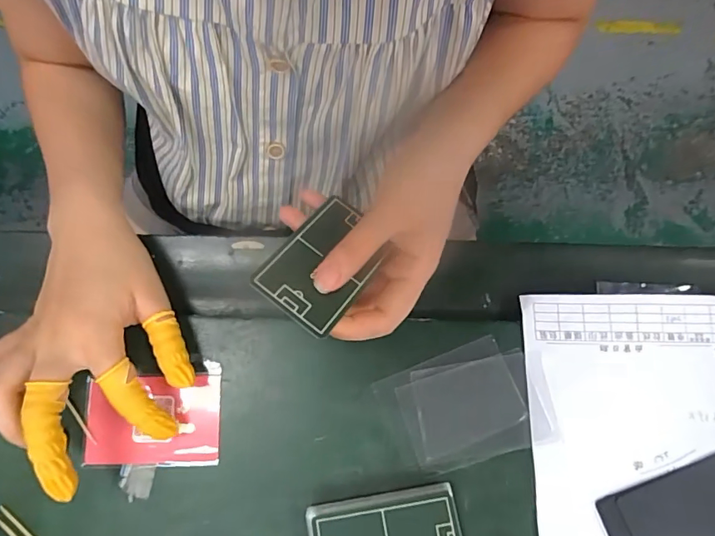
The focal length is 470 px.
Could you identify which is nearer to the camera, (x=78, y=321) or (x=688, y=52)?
(x=78, y=321)

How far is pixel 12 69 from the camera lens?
3.930 ft

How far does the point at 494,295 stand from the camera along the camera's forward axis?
1.128 feet

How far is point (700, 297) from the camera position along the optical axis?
33.1 cm

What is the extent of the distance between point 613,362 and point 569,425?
5.1 cm

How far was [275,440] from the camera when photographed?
303 mm

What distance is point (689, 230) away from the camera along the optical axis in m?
1.198

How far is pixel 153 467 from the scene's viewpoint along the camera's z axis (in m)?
0.294

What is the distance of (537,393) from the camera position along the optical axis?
315mm

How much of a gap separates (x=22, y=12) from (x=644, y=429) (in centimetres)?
51.1

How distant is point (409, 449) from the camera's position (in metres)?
0.304

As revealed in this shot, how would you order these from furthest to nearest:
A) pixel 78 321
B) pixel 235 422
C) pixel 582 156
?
1. pixel 582 156
2. pixel 235 422
3. pixel 78 321

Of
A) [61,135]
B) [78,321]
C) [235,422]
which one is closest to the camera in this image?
[78,321]

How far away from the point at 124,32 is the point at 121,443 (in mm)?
250

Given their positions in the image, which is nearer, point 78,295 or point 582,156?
point 78,295

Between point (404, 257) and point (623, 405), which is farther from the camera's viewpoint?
point (623, 405)

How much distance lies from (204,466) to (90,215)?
17.8cm

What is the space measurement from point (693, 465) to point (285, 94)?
0.352 m

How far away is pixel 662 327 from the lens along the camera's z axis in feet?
1.065

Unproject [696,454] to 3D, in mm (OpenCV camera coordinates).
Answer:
(215, 119, 316)

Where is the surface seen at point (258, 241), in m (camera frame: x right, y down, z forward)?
(-0.074, -0.019, 0.341)

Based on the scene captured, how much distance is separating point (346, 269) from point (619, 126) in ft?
4.077

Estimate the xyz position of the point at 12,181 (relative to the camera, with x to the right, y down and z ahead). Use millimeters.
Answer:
(-857, -216, 1111)
